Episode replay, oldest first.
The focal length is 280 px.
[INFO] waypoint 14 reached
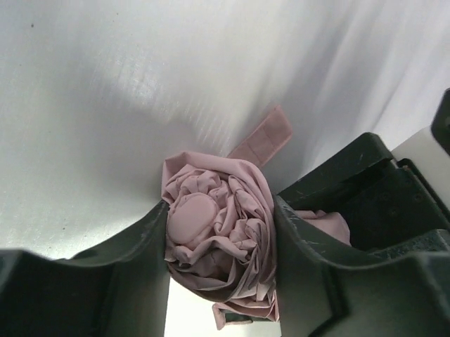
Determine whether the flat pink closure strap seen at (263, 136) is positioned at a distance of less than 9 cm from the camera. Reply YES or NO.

NO

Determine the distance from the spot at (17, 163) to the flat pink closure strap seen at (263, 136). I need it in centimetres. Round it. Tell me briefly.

Straight line: 13 cm.

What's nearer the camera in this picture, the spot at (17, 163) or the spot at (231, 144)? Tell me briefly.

The spot at (17, 163) is closer to the camera.

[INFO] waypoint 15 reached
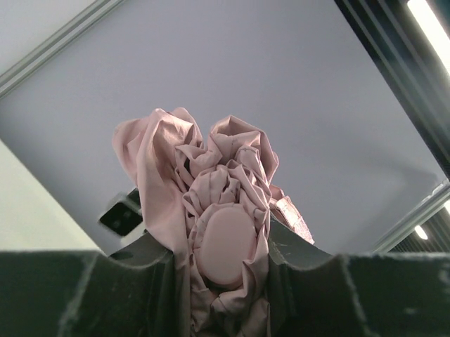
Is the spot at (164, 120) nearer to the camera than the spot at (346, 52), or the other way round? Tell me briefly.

The spot at (164, 120) is closest.

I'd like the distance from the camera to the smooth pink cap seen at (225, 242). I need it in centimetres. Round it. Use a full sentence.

The camera is 9 cm from the smooth pink cap seen at (225, 242).

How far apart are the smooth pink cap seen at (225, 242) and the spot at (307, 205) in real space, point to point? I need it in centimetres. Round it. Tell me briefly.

I get 78 cm.

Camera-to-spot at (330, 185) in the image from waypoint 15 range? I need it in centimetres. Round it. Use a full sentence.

The spot at (330, 185) in the image from waypoint 15 sits about 82 cm away.

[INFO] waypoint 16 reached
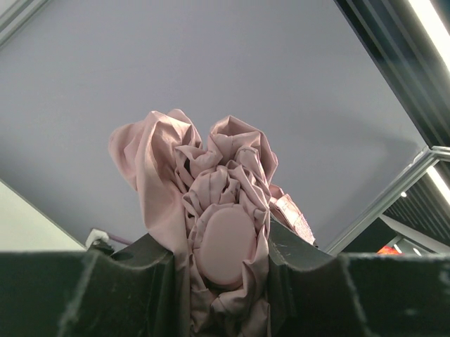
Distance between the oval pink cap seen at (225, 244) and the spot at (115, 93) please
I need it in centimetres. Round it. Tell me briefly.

Just about 70 cm.

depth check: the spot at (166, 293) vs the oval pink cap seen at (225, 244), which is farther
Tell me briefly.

The oval pink cap seen at (225, 244), I'd say.

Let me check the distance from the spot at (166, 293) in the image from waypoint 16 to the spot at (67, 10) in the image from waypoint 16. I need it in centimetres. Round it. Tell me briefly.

About 78 cm.

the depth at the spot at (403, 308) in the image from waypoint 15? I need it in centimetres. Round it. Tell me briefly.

Around 3 cm.

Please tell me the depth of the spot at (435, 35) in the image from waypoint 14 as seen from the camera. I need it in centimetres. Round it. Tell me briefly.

Its depth is about 29 cm.

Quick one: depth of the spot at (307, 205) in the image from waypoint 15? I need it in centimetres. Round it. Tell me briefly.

I'd estimate 82 cm.

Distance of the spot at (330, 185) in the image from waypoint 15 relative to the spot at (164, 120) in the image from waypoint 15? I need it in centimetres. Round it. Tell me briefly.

Roughly 79 cm in a straight line.

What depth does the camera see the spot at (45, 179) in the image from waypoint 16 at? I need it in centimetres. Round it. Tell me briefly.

Approximately 70 cm.

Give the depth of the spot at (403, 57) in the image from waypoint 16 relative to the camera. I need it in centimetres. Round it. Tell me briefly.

I'd estimate 78 cm.

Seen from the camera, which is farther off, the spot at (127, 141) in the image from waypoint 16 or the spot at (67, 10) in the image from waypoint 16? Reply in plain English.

The spot at (67, 10) in the image from waypoint 16, by depth.

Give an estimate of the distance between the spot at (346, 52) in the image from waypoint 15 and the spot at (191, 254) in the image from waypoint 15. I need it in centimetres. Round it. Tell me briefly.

roughly 86 cm

